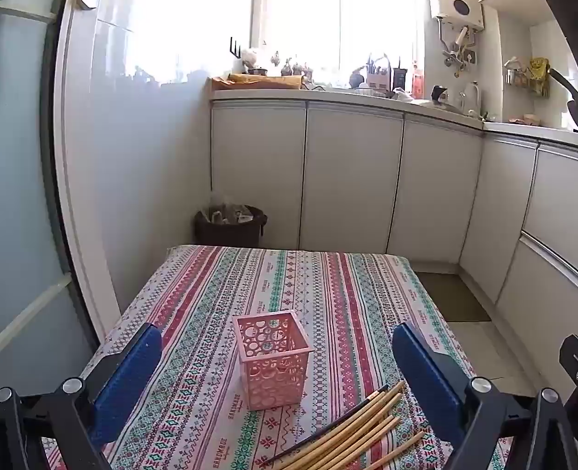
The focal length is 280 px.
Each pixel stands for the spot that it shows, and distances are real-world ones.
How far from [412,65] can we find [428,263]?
1231 mm

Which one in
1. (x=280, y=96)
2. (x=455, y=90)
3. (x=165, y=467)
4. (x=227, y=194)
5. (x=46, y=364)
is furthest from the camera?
(x=455, y=90)

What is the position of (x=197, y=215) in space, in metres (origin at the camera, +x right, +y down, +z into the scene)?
(-0.357, -0.080, 1.074)

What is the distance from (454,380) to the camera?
6.6 cm

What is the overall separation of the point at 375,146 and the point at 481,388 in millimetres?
1157

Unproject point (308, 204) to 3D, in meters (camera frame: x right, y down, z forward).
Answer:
(0.084, -0.128, 1.214)

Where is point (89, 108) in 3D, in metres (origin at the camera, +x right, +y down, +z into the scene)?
(-0.286, -0.187, 0.308)

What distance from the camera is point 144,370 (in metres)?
0.084

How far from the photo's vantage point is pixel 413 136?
3.490ft

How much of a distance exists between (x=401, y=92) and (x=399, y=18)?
2.075ft

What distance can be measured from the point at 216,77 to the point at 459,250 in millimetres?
1379

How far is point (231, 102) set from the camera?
3.546 ft

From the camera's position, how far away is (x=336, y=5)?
4.638 feet

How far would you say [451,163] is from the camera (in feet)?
3.541

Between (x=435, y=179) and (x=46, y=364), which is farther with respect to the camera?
(x=435, y=179)

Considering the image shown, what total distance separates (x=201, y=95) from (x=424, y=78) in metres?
1.314

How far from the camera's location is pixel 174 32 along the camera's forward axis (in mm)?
681

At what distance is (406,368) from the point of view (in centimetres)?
9.1

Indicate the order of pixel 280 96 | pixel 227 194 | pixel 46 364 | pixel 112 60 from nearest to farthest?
pixel 46 364 → pixel 112 60 → pixel 280 96 → pixel 227 194

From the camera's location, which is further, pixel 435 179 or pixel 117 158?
pixel 435 179

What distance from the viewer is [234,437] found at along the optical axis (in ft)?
0.860

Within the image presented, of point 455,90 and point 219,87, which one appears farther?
point 455,90

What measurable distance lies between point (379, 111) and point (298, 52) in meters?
0.892
